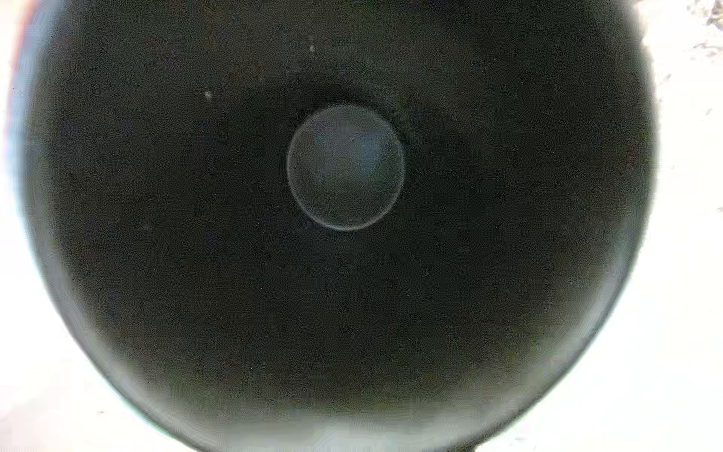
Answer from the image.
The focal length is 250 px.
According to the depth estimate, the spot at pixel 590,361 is 0.181 m from the camera.
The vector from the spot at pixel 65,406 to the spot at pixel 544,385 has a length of 0.220 m.
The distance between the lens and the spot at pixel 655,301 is 0.172 m.
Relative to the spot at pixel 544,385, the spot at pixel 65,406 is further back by 0.091 m.
